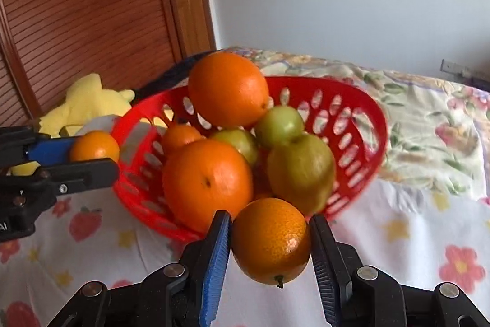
Q1. If the robot was trying to centre the red perforated basket at x=338, y=111, did its aim overshoot to the right?
A. yes B. no
A1. B

Q2. Pulling the red perforated basket at x=338, y=111 to centre it in the picture: is the leading edge its left or right side?
A. right B. left
A2. B

